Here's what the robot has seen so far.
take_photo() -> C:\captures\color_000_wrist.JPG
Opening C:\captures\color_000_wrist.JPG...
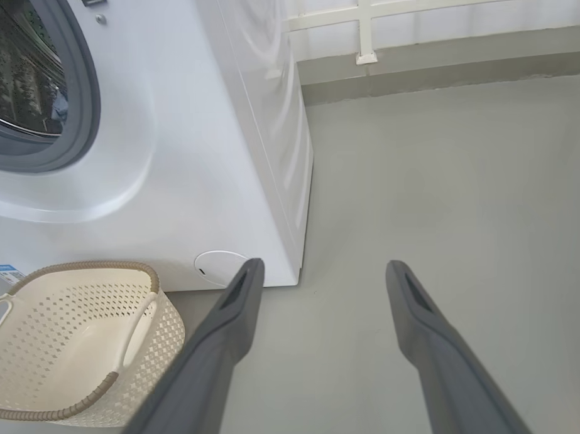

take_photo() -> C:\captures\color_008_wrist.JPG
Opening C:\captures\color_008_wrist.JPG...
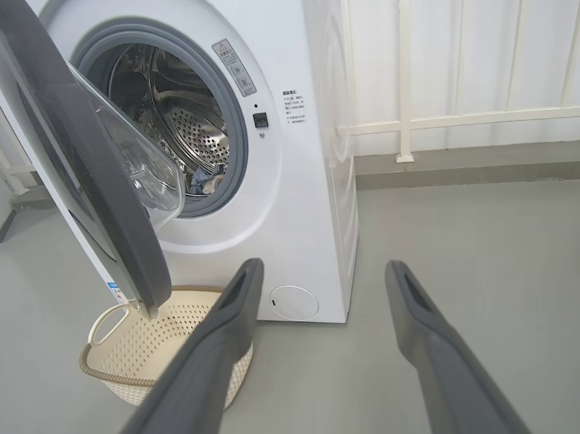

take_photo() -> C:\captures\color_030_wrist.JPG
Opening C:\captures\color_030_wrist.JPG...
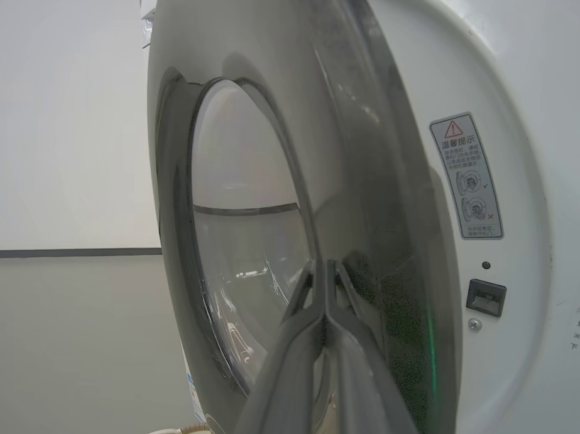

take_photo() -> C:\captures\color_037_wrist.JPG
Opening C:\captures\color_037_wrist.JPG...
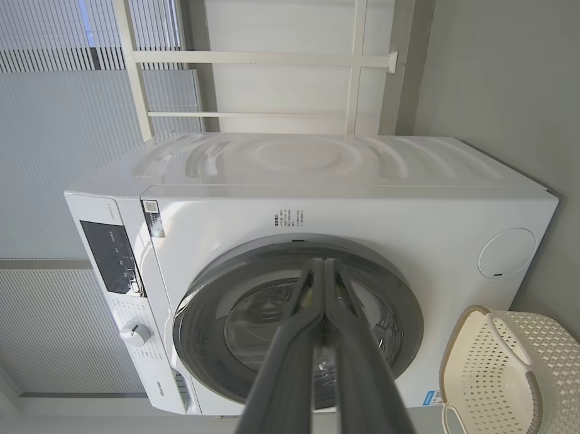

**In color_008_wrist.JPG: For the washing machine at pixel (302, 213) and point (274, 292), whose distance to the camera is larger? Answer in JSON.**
{"answer": "point (274, 292)"}

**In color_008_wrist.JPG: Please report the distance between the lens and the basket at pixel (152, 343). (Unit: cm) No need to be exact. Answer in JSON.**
{"answer_cm": 69}

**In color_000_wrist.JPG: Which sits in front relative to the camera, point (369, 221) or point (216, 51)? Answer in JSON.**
{"answer": "point (216, 51)"}

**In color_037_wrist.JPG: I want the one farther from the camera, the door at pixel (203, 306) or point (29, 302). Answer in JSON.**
{"answer": "point (29, 302)"}

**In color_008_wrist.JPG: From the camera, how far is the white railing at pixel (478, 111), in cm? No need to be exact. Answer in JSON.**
{"answer_cm": 107}

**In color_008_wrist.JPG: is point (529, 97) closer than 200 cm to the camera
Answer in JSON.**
{"answer": true}

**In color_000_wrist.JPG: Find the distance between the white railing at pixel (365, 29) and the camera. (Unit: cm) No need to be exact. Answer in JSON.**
{"answer_cm": 87}

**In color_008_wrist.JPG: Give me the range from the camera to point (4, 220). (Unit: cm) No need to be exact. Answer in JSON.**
{"answer_cm": 156}

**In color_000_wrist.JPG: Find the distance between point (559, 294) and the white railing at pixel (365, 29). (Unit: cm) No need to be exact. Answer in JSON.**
{"answer_cm": 82}

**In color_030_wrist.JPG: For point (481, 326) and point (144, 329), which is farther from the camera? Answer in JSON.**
{"answer": "point (144, 329)"}

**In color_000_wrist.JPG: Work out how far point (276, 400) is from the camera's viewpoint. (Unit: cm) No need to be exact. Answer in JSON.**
{"answer_cm": 41}

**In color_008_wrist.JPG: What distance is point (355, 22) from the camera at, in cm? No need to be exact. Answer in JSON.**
{"answer_cm": 102}

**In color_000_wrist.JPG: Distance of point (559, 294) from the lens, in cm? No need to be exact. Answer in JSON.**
{"answer_cm": 41}

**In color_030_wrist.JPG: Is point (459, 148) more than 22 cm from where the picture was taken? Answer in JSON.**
{"answer": false}

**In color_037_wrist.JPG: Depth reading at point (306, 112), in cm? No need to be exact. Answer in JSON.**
{"answer_cm": 116}

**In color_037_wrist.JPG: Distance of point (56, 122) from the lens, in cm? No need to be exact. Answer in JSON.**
{"answer_cm": 132}

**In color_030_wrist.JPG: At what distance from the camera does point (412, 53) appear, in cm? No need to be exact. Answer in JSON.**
{"answer_cm": 16}

